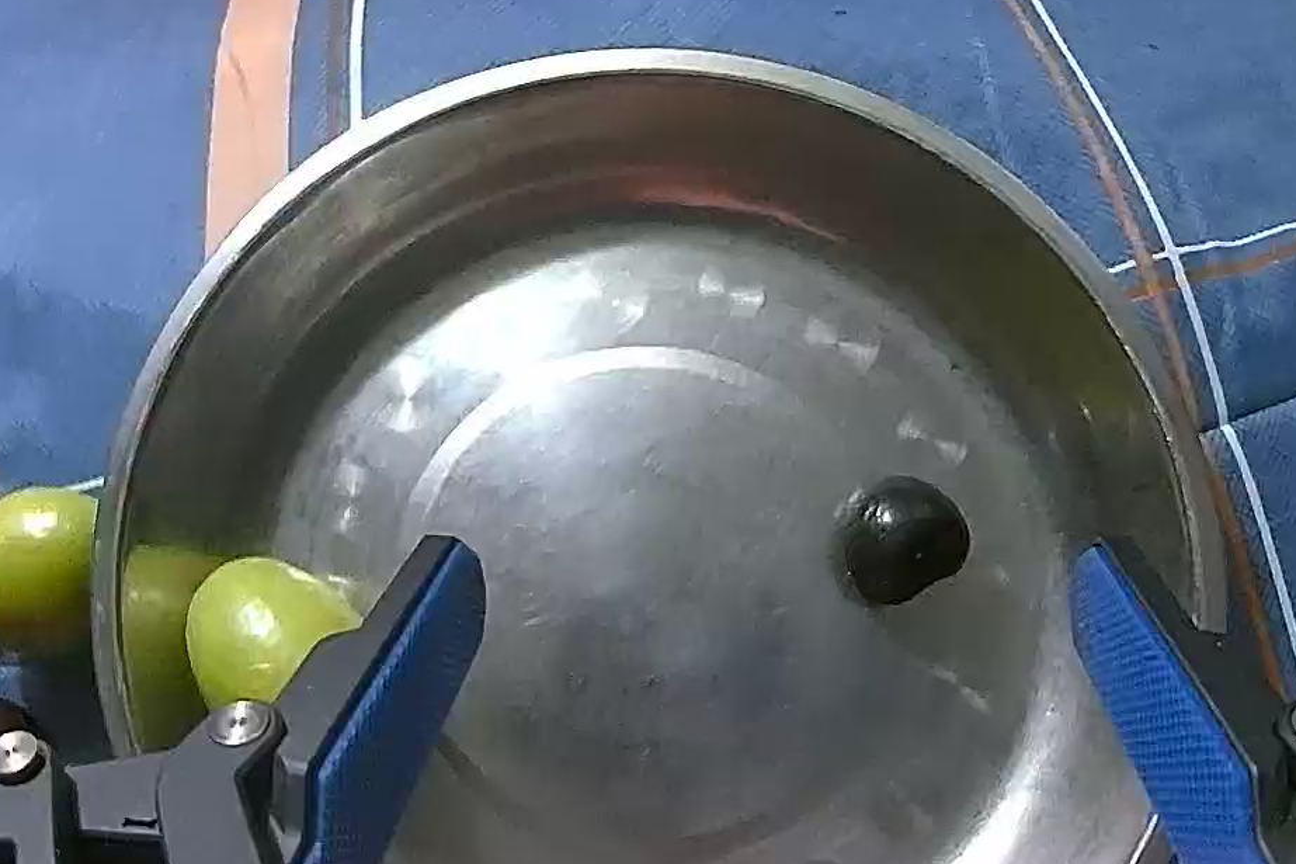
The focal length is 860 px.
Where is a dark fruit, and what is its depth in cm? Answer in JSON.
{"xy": [903, 533], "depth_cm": 16.9}
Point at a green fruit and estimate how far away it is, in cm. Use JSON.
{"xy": [256, 623], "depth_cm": 13.5}
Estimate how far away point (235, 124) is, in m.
0.20
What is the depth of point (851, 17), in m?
0.23
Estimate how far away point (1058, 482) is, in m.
0.19
